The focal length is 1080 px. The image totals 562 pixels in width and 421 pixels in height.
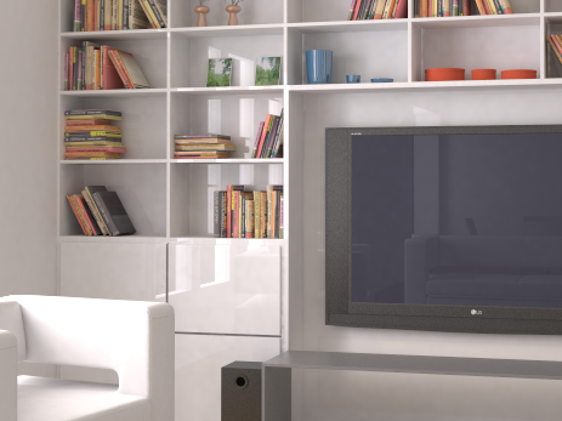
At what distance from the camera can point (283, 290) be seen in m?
5.71

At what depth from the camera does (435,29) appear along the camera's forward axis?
5711 millimetres

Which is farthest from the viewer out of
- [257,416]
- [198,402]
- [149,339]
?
[198,402]

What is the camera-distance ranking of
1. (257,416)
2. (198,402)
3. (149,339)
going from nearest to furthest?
(149,339) → (257,416) → (198,402)

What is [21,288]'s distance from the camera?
5753 mm

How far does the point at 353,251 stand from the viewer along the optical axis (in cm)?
579

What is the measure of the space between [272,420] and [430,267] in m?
1.14

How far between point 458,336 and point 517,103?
50.1 inches

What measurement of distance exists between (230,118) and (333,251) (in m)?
0.97

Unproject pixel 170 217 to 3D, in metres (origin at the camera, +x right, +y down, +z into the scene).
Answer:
(-0.60, 0.04, 5.91)

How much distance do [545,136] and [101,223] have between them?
249cm

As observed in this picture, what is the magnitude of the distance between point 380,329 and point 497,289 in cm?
69

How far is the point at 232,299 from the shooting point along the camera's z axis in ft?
19.0

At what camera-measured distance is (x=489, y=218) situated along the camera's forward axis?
5567 mm

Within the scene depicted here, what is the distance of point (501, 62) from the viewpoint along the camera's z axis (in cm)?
561

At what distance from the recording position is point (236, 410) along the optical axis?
543cm

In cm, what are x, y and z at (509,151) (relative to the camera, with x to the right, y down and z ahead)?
(118, -31, 553)

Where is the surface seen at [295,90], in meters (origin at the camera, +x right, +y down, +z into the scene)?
(0.08, -0.64, 5.67)

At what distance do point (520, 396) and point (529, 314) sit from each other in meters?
0.45

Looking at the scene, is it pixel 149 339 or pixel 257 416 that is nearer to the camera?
pixel 149 339

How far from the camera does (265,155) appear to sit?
5.78m

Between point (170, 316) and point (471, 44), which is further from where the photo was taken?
point (471, 44)

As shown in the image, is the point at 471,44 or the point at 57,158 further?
the point at 57,158
